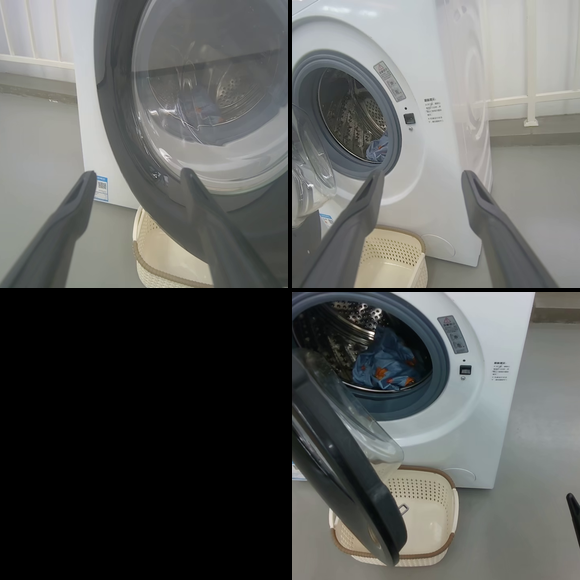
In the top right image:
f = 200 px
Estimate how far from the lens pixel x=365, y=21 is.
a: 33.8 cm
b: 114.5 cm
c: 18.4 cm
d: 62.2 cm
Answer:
a
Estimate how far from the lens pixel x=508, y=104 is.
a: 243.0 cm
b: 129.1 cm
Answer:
b
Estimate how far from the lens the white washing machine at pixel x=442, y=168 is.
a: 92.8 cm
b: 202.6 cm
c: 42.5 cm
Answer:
c
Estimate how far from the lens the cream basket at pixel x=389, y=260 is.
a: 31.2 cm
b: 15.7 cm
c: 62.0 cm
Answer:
c
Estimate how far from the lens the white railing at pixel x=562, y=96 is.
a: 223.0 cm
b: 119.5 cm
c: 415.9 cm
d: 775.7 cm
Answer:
b
